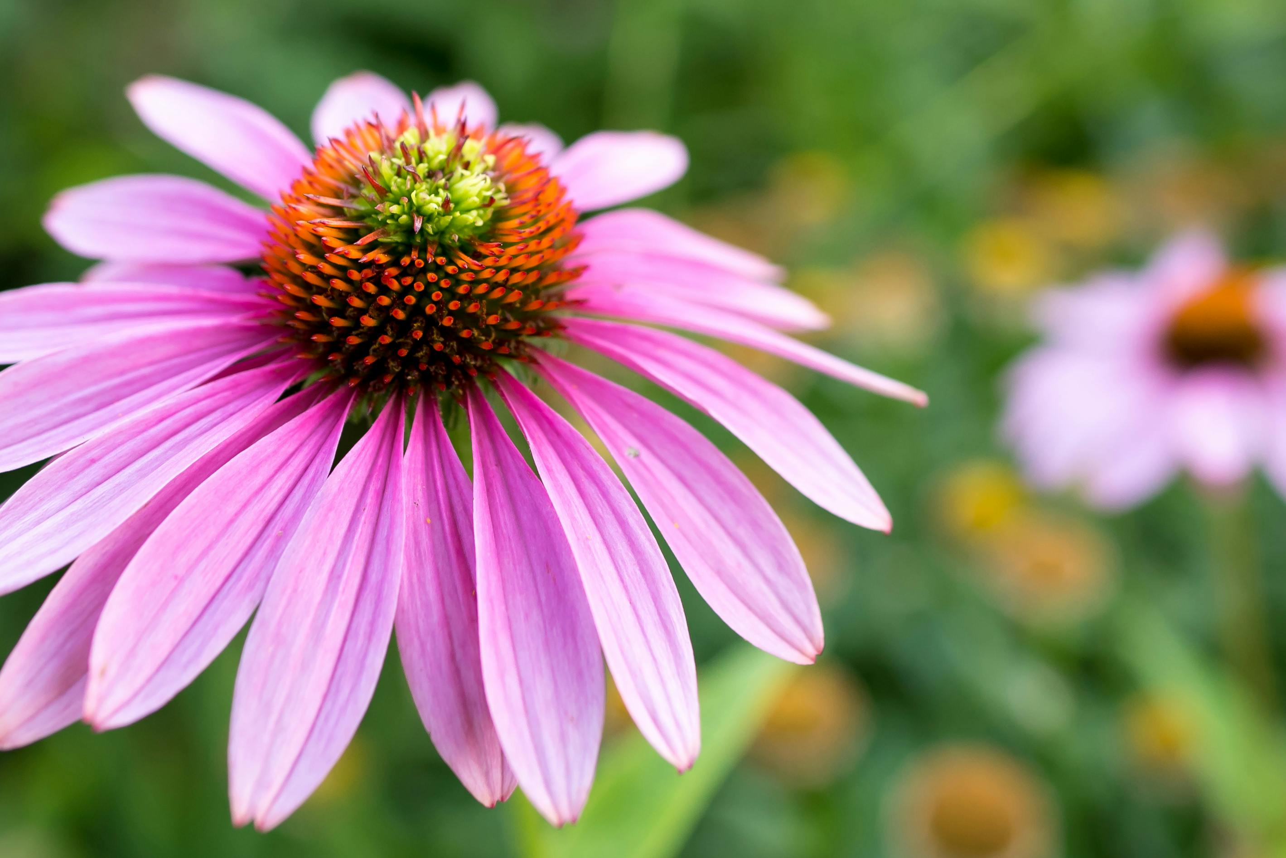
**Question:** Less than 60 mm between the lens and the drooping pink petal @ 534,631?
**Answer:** no

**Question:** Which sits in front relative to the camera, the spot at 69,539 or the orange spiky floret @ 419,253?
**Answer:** the spot at 69,539

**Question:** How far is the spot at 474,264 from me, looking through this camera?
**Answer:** 149 mm

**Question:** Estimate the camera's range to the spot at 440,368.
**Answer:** 149 mm

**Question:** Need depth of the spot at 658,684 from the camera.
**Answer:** 125 mm

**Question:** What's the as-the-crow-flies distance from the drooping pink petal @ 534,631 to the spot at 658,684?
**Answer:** 12 mm

